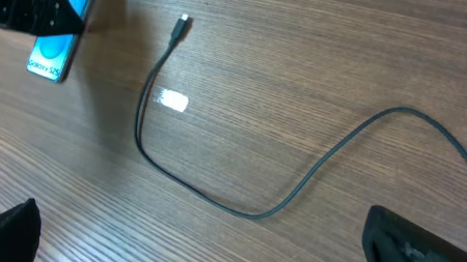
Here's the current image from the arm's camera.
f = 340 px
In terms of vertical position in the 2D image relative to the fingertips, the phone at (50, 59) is further up.
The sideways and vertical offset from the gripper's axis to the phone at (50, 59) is 21 cm to the left and 7 cm down.
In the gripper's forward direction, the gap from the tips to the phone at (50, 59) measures 36 cm.
